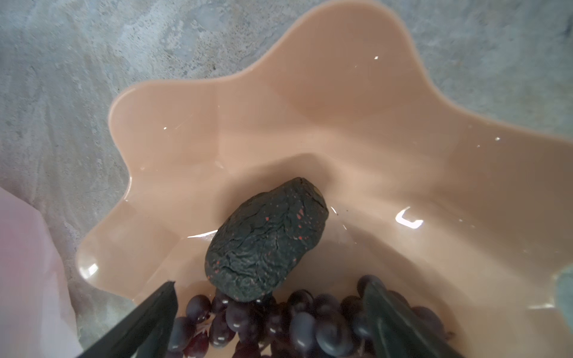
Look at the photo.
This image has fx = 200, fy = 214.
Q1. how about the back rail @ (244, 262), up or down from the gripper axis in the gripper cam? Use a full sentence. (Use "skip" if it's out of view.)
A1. skip

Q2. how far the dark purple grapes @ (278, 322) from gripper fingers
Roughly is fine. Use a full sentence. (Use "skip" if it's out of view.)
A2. The dark purple grapes @ (278, 322) sit 5 centimetres from the gripper's fingertips.

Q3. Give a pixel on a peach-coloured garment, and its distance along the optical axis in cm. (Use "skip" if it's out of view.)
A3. skip

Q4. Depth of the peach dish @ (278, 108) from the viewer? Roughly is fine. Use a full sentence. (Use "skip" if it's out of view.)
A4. The distance between the lens and the peach dish @ (278, 108) is 10 centimetres.

